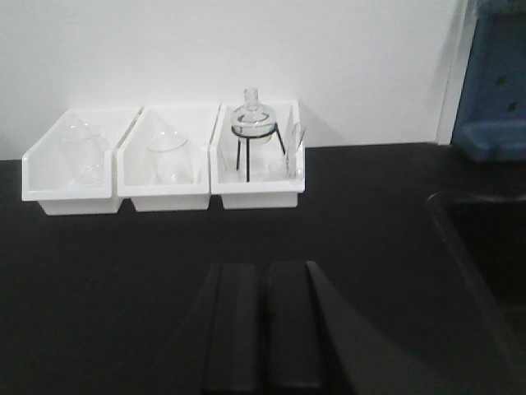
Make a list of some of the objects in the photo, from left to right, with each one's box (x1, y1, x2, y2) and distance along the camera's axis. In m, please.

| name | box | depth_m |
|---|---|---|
| white plastic bin | [22, 108, 140, 216] | 0.721 |
| white plastic bin | [118, 104, 219, 211] | 0.695 |
| white plastic bin | [210, 100, 305, 209] | 0.660 |
| clear glass flask | [231, 88, 276, 144] | 0.668 |
| blue plastic container | [453, 0, 526, 161] | 0.804 |

